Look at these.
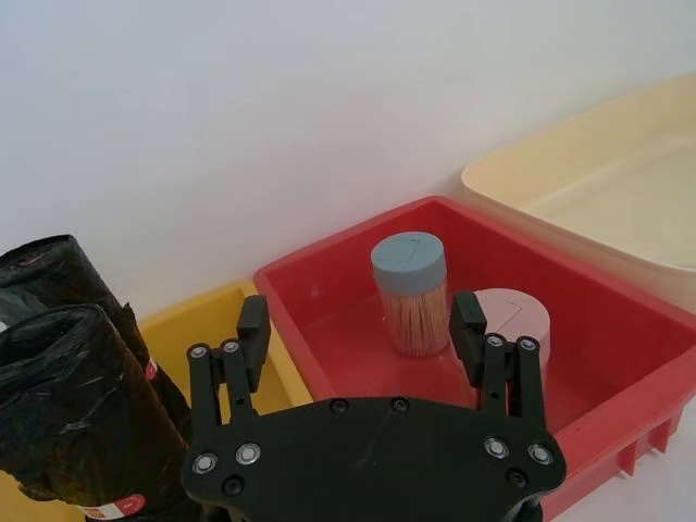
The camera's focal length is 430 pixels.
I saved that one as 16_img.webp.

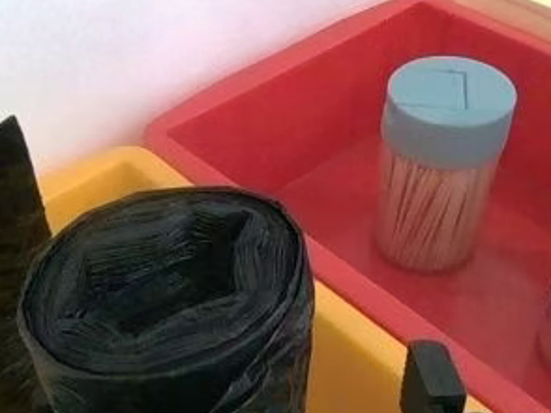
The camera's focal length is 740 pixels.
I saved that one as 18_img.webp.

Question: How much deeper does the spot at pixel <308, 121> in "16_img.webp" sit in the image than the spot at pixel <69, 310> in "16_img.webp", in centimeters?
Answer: approx. 17.3 cm

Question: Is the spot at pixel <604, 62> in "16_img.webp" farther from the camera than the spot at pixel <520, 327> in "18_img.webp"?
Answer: yes

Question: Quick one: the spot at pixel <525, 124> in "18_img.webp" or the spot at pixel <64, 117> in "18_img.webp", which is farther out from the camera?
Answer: the spot at pixel <525, 124> in "18_img.webp"

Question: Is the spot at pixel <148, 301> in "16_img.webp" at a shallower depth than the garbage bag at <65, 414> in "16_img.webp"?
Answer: no

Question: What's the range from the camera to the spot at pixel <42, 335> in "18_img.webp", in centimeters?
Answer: approx. 12.7 cm

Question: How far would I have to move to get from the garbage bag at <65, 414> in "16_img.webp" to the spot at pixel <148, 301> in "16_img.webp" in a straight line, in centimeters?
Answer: approx. 18.2 cm

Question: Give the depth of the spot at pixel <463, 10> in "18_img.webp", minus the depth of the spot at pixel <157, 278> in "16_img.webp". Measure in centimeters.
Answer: 7.1 cm

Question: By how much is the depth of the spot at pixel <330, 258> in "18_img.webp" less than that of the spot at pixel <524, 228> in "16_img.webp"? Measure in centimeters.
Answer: 5.5 cm

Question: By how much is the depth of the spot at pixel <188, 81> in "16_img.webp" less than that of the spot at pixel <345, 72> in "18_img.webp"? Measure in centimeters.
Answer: 9.1 cm

